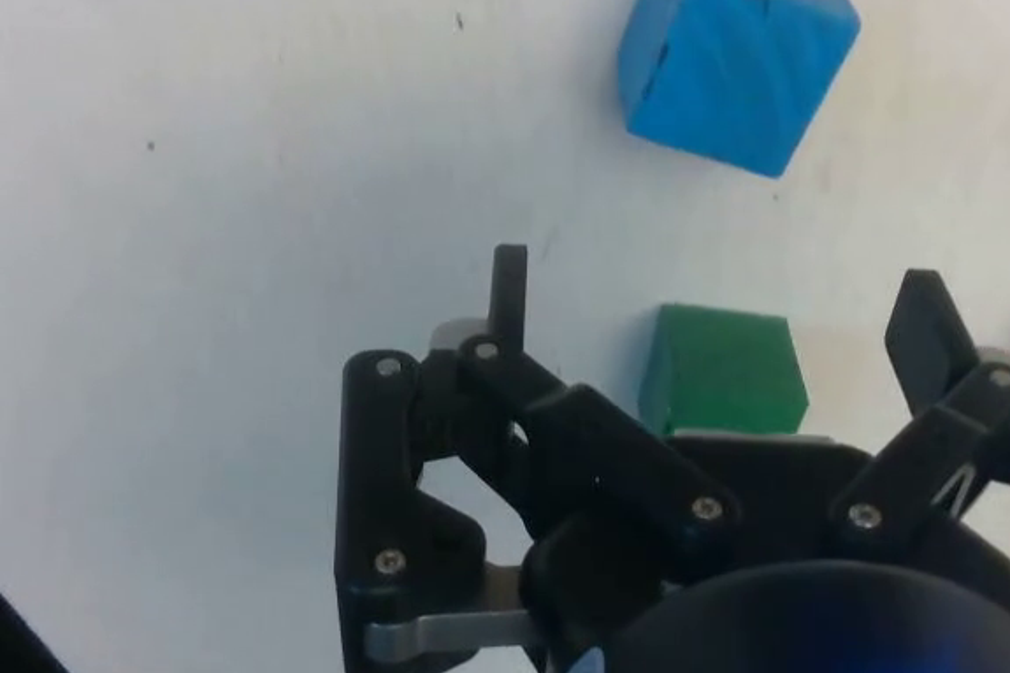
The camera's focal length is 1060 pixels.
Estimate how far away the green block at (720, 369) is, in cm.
40.3
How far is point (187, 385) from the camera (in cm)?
43.1
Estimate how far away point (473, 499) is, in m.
0.479
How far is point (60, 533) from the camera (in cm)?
49.2
